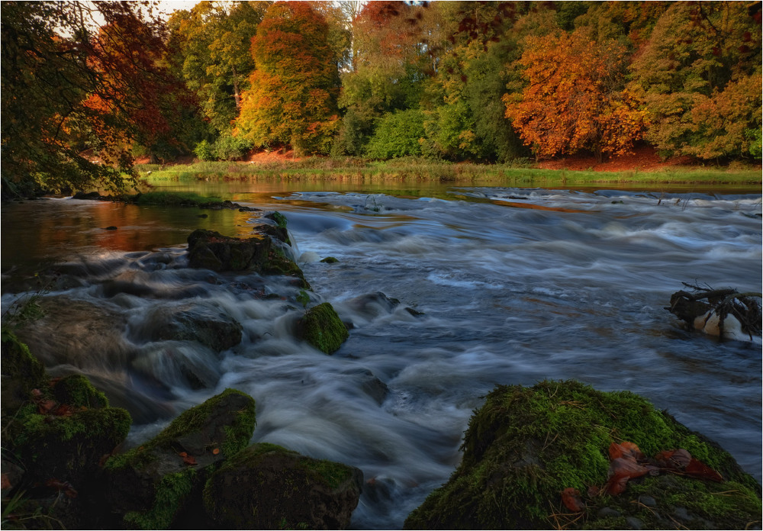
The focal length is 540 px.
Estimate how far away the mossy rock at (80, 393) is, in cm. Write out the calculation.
Endpoints: (53, 393), (106, 397)
Actual size ≈ 32.4 cm
Size in pixels = √((106 − 53)² + (397 − 393)²) = 53 px
Depth = focal length × actual size / size in pixels = 540 × 32.4 / 53 = 330.1 cm
